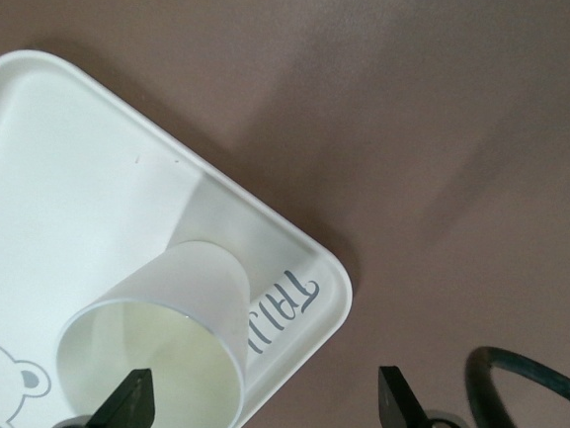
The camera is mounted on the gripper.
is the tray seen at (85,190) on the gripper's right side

nope

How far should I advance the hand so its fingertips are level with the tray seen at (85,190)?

Something like 2.2 inches.

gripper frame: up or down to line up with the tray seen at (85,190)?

Move up.

